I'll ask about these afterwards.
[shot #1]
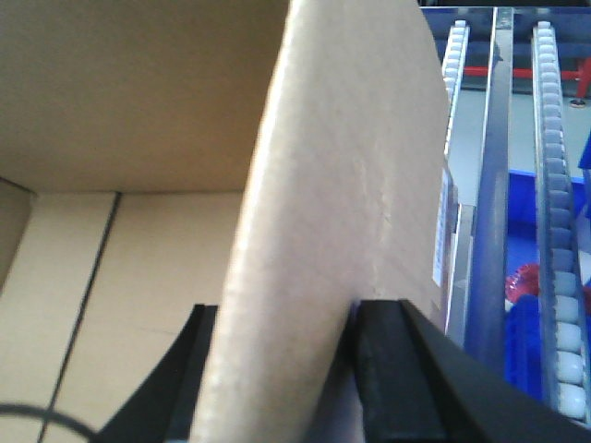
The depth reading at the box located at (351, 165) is 111 millimeters.
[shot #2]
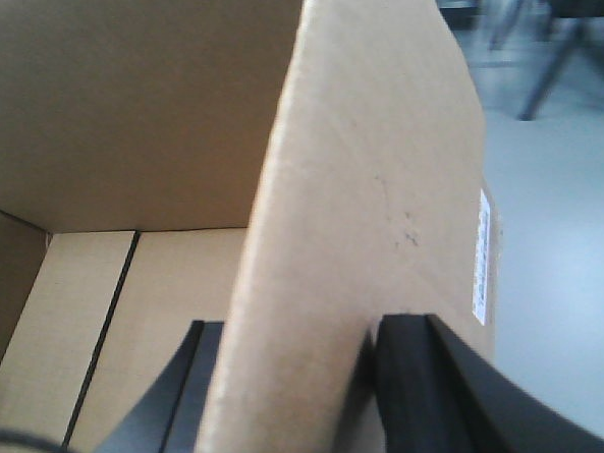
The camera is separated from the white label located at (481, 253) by 234 millimeters.
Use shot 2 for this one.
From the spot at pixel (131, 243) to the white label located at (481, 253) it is 276 millimeters.
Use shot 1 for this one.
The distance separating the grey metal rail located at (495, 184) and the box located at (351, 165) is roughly 537 millimeters.
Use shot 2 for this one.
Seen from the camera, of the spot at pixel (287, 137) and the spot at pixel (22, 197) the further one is the spot at pixel (22, 197).
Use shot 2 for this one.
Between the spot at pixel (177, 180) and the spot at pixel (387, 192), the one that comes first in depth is the spot at pixel (387, 192).
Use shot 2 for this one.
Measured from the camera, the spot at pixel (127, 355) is 363 millimeters away.
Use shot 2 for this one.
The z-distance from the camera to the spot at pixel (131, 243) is 402 millimeters.
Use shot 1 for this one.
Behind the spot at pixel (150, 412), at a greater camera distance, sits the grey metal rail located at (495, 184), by 516 millimeters.
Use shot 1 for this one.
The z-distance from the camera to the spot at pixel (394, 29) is 145 millimeters.
